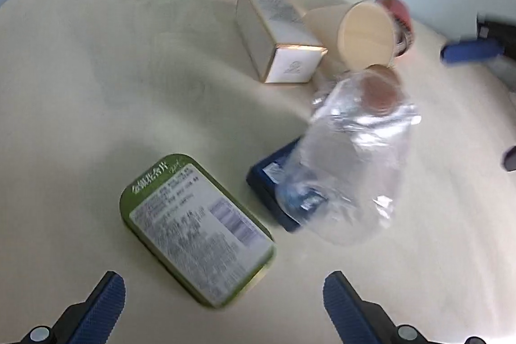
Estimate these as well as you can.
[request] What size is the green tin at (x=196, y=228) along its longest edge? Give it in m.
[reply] Around 0.094 m, longest side.
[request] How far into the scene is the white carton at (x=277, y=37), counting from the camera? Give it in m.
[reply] Roughly 0.200 m from the viewpoint.
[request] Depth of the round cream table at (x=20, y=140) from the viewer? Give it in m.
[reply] Estimated at 0.192 m.
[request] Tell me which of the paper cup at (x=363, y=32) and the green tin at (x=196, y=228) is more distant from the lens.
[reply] I'd go with the paper cup.
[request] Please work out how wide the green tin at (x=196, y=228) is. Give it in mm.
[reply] 59 mm wide.
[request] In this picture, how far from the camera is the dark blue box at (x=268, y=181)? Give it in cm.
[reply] Roughly 18.1 cm from the viewpoint.
